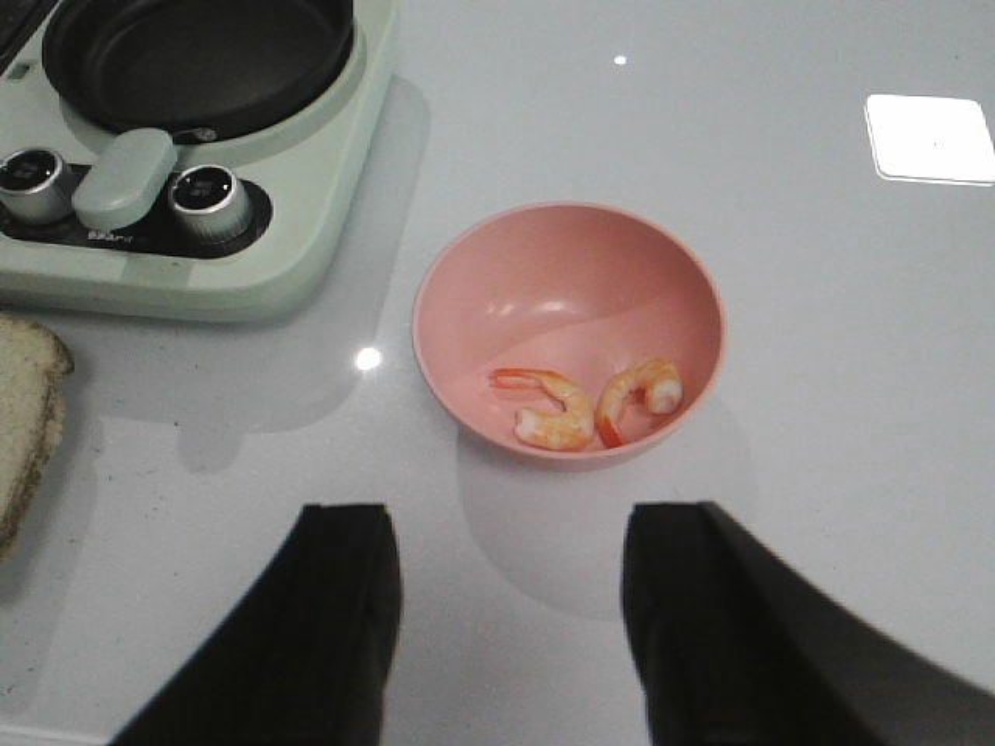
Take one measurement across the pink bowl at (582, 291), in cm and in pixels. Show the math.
True span ≈ 13.0 cm
Edge pixels: (423, 283), (713, 380)
Span in the image = √((713 - 423)² + (380 - 283)²) = 306 px
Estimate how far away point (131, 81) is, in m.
0.416
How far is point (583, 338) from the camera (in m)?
0.376
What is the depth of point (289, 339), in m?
0.393
